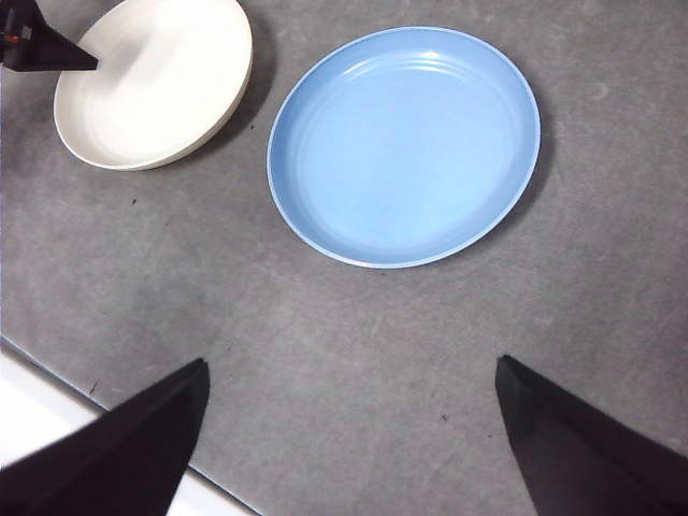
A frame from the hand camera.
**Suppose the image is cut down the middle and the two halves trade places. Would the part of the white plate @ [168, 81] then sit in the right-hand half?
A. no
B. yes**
B.

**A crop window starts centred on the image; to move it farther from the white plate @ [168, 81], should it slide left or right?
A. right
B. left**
A.

